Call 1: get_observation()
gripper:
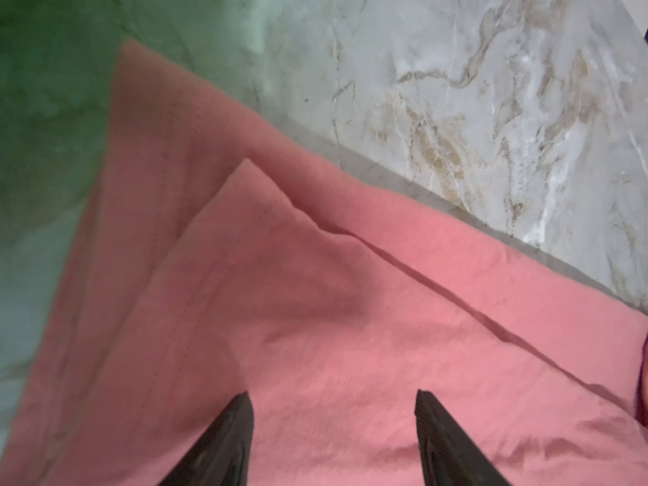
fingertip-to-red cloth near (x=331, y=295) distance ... 0.040 m.
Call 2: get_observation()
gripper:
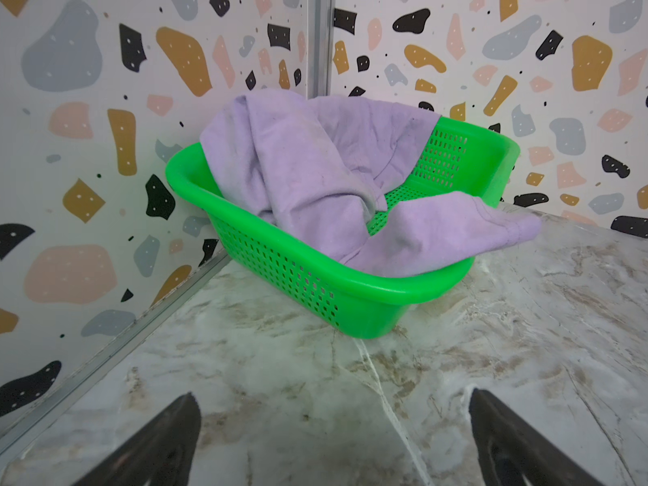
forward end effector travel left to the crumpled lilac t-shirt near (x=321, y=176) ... 0.195 m.
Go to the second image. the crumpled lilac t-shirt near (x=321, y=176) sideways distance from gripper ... 0.011 m left.
